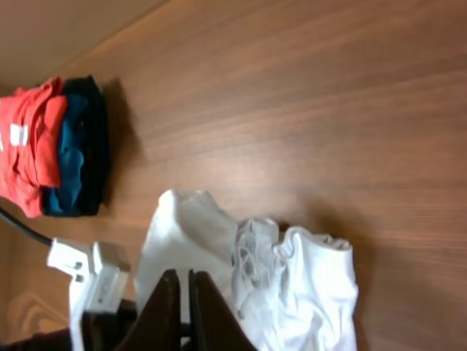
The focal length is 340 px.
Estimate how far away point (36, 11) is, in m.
0.63
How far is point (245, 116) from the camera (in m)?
0.44
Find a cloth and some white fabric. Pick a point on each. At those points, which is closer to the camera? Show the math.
Cloth: at (31, 110), depth ≈ 58.1 cm
White fabric: at (285, 281), depth ≈ 31.5 cm
Comparison: 31.5 < 58.1
Answer: white fabric
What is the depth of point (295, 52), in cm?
39.9
